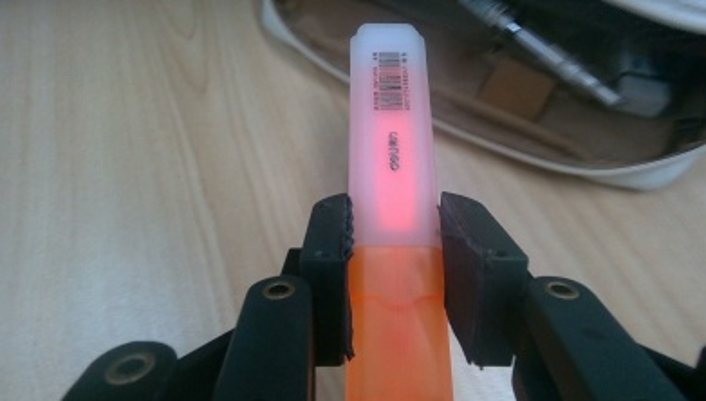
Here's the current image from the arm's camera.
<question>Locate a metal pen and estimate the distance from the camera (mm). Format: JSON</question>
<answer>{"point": [529, 46], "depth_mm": 172}</answer>
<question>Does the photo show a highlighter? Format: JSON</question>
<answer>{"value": true}</answer>
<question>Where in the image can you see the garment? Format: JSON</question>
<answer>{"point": null}</answer>
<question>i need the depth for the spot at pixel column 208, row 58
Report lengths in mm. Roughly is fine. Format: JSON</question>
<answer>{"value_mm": 196}</answer>
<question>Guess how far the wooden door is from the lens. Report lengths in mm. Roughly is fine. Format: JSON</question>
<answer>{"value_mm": null}</answer>
